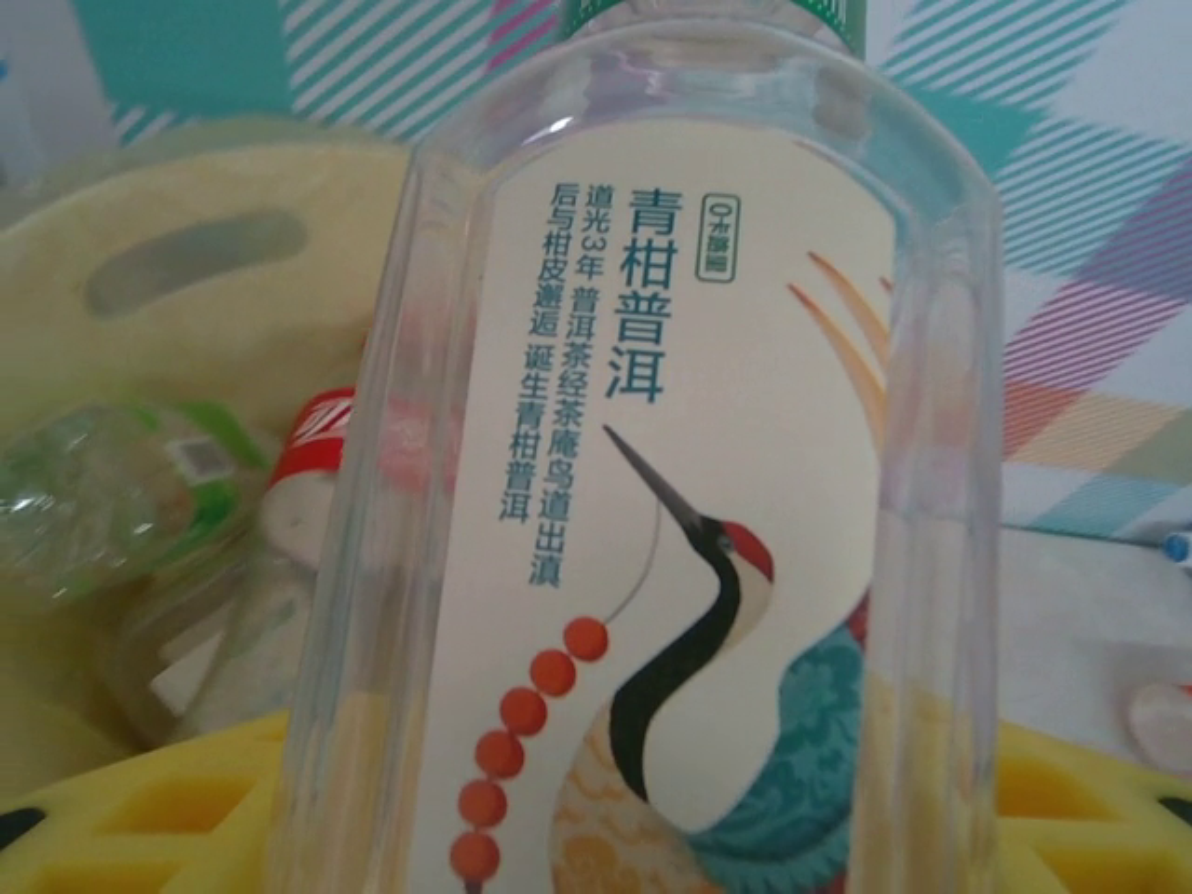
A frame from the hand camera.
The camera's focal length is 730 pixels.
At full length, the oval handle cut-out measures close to 3 inches.
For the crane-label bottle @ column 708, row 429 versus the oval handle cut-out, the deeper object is the oval handle cut-out.
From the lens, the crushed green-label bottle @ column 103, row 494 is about 9 inches away.
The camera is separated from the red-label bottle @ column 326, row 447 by 10 inches.
